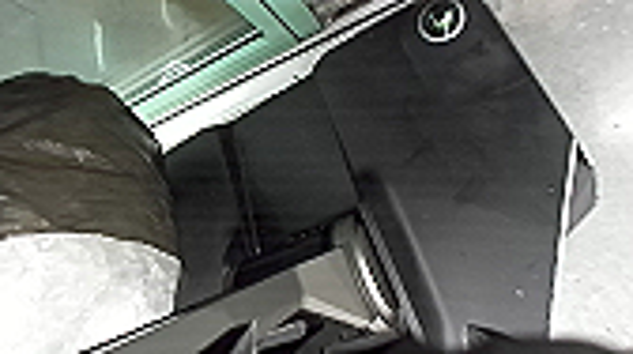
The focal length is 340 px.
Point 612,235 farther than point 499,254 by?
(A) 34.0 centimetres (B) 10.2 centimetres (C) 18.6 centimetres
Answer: (C)
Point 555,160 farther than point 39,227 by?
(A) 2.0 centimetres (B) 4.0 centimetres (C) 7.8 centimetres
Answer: (C)
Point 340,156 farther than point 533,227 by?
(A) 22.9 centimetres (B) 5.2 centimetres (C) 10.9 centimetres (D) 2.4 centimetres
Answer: (C)
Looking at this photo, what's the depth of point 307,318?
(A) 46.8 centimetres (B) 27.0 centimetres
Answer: (B)
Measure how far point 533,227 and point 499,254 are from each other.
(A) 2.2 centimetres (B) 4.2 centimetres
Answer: (B)
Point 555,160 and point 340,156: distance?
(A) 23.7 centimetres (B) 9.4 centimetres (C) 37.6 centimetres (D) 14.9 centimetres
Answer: (A)
